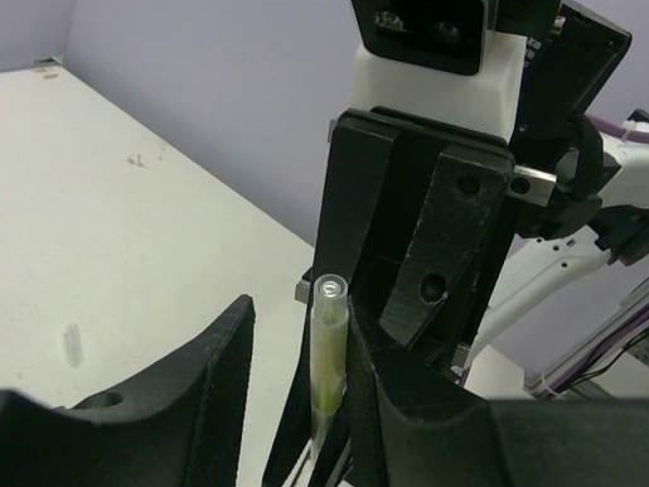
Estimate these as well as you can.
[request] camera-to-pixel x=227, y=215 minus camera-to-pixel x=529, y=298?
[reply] by 0.294 meters
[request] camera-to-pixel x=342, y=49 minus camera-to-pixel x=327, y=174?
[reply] by 0.563 meters
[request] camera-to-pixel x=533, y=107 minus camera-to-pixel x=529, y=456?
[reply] by 0.187 meters
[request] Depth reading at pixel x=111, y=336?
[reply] I'd say 0.520 meters.
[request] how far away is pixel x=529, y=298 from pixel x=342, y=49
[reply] Roughly 0.455 meters in a straight line.
